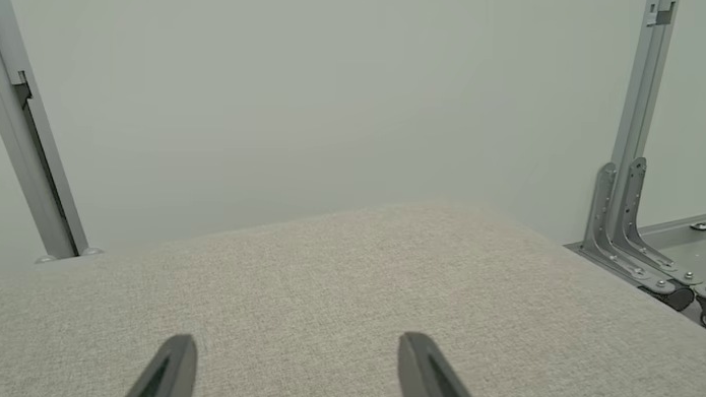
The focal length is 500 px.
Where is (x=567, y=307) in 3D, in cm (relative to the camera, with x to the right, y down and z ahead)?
(14.0, 7.3, 34.5)

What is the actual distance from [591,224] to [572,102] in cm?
28.7

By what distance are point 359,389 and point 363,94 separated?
0.606 meters

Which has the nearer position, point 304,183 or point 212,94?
point 212,94

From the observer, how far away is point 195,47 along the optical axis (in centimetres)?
69.7

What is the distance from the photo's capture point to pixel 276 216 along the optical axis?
83.1cm

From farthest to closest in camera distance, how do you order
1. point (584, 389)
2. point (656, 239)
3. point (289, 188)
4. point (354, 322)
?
point (656, 239) > point (289, 188) > point (354, 322) > point (584, 389)

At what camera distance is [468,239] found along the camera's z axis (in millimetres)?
450

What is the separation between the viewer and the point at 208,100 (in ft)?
2.385

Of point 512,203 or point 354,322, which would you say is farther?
point 512,203

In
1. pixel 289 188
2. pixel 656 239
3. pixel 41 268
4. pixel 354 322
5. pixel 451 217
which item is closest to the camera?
pixel 354 322

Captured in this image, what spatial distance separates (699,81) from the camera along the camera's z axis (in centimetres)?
104.1

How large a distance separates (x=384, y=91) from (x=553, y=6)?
0.978 ft

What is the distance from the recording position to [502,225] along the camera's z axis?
0.481m

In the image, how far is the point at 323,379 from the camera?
10.45 inches

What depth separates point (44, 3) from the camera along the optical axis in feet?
2.014

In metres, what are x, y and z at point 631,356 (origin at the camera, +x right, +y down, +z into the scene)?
(0.158, 0.091, 0.297)

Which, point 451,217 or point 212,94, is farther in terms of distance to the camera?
point 212,94

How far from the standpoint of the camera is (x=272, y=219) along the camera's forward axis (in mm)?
830

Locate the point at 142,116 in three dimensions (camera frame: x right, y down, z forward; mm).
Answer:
(-297, -116, 701)

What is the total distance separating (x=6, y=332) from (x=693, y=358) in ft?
1.393

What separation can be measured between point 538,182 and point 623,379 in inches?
29.95

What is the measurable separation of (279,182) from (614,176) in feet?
2.167
